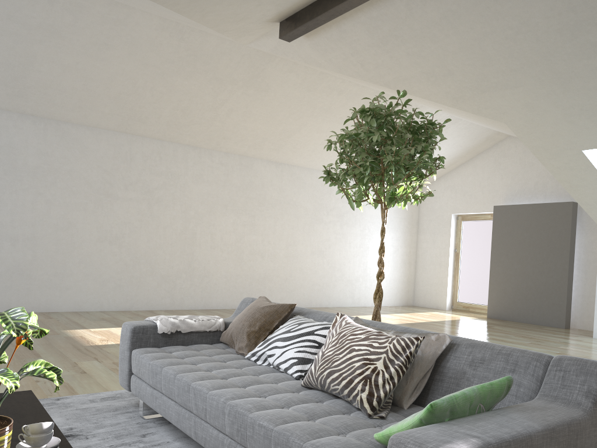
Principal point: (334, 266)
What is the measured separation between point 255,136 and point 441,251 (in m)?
5.13

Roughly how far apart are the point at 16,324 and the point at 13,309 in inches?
2.3

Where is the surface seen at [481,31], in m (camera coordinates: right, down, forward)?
(1.44, -2.29, 5.05)

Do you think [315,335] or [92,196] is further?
[92,196]

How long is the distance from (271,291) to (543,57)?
6.29 m

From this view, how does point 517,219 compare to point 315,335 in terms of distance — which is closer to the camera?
point 315,335

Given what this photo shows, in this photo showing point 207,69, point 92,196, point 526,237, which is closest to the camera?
point 207,69

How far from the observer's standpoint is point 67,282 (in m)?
7.63

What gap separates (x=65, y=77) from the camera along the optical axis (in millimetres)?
6665

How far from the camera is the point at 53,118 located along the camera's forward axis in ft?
24.2

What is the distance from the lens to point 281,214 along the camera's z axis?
990cm

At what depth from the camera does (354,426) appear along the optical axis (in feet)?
5.98

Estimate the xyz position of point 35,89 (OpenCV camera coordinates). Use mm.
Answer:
(-3907, -2321, 6773)

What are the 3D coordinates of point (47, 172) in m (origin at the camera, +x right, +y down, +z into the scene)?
(-4.11, -1.35, 7.41)

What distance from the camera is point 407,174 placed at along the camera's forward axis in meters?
3.06

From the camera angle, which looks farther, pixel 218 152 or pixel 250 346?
pixel 218 152

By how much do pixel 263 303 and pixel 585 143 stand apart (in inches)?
190

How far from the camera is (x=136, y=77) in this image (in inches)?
271

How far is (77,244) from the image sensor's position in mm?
7690

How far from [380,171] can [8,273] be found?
20.9 ft

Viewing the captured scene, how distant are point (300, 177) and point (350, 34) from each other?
4.52 m

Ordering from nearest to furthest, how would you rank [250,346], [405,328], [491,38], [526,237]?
[405,328], [250,346], [491,38], [526,237]

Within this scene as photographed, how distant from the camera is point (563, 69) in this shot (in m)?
5.14
